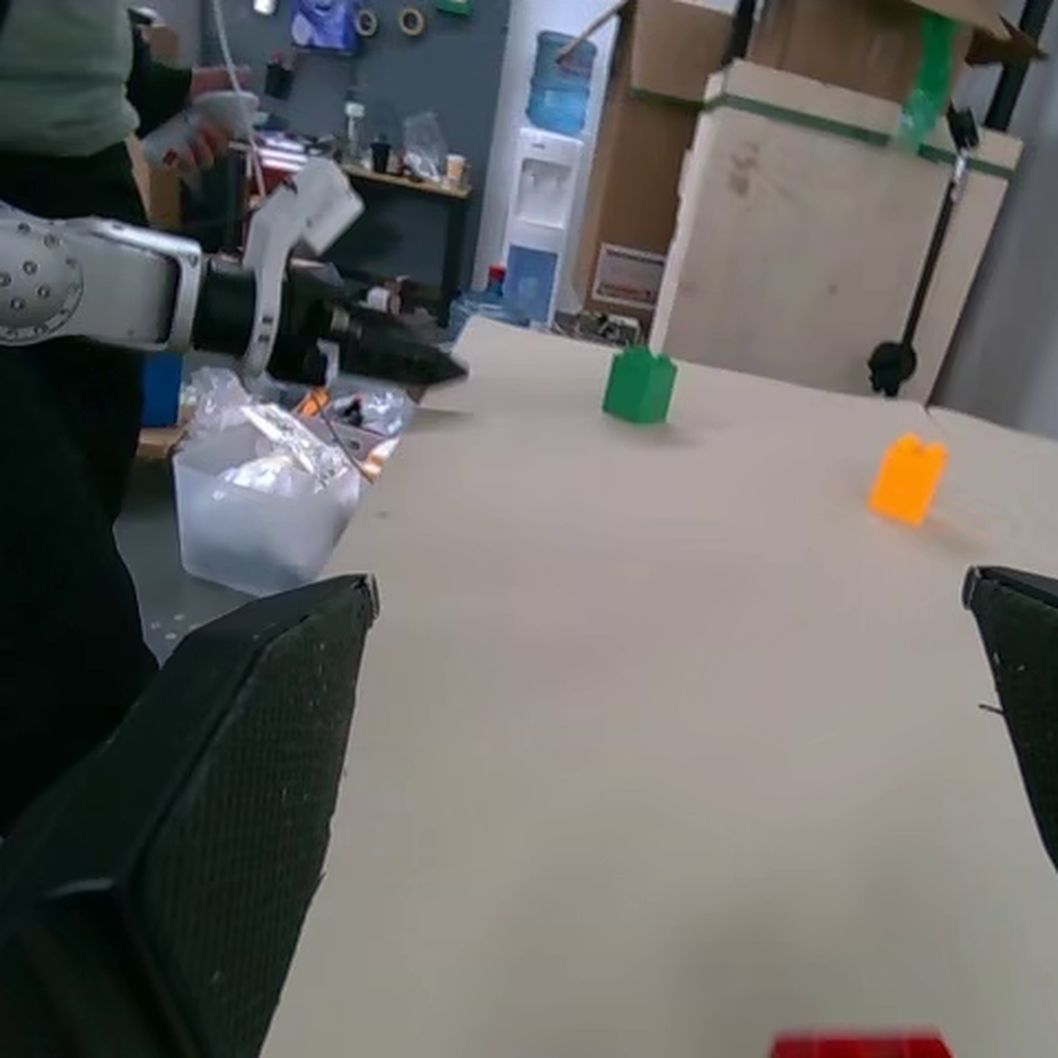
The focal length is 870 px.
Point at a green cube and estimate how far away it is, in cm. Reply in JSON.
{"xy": [642, 375], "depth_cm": 54.5}
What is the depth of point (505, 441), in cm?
47.0
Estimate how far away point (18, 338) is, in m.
0.39
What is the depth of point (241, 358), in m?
0.44
